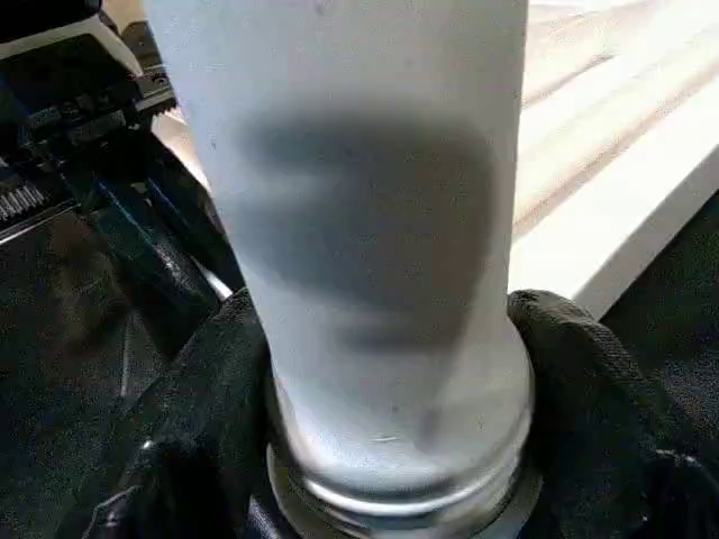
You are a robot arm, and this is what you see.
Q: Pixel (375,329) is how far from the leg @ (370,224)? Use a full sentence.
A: The distance separating the leg @ (370,224) and pixel (375,329) is roughly 1.7 cm.
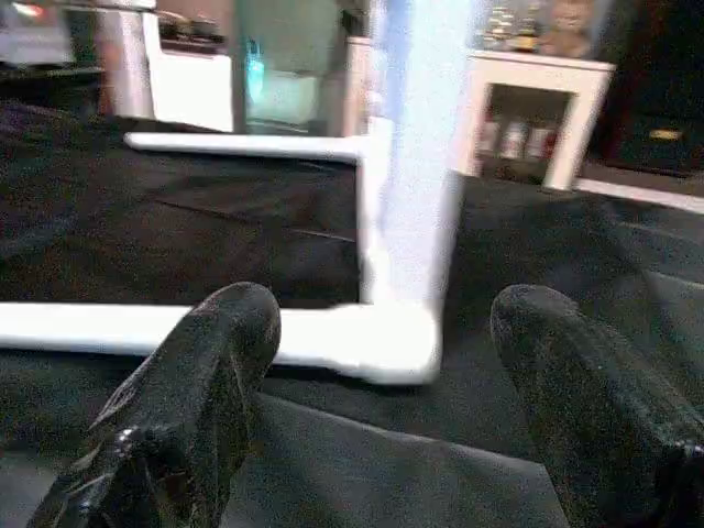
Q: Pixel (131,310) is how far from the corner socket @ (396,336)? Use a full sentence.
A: The distance separating the corner socket @ (396,336) and pixel (131,310) is roughly 16.5 cm.
